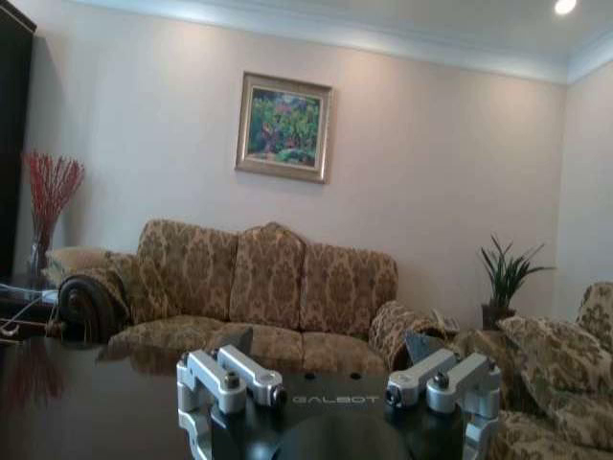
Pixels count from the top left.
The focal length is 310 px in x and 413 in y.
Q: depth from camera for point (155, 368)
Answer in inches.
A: 49.2 in
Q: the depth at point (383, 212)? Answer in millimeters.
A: 2834 mm
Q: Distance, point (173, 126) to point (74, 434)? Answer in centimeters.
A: 234.4 cm
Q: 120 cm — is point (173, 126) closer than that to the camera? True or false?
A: false
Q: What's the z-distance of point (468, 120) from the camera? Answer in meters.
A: 2.919 m
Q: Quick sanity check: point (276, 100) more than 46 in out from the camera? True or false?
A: true
